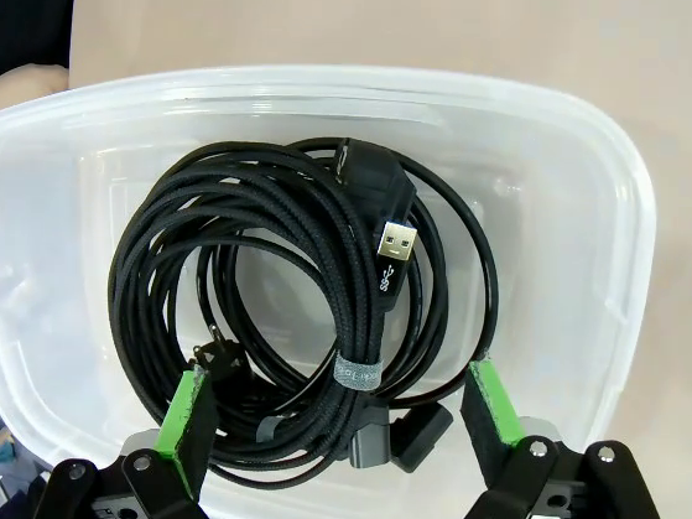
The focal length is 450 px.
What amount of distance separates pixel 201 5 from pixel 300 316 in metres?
0.205

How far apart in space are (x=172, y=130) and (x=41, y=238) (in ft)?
0.379

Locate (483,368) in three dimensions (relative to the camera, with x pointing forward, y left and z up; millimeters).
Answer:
(131, -42, -33)

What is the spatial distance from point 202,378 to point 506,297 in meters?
0.174

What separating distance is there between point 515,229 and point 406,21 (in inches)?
4.97

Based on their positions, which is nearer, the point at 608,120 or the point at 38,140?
the point at 608,120

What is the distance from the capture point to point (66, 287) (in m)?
0.277

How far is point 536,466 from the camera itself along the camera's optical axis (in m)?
0.088

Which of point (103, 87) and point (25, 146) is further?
point (25, 146)

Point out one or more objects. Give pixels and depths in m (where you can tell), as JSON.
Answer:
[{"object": "clear plastic bin", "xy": [591, 268]}, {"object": "cables", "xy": [280, 307]}, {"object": "silver USB plug", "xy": [397, 247], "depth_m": 0.184}]

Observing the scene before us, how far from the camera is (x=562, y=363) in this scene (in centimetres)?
24.3

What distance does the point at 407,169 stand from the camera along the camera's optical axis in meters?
0.213

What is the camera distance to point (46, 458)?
21.7 cm

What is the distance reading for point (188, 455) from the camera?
0.105 m

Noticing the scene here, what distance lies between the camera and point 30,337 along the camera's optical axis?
0.246m

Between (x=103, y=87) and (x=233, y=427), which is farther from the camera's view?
(x=233, y=427)

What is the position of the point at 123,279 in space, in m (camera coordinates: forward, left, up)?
(0.206, 0.111, -0.010)

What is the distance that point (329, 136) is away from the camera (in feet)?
0.792
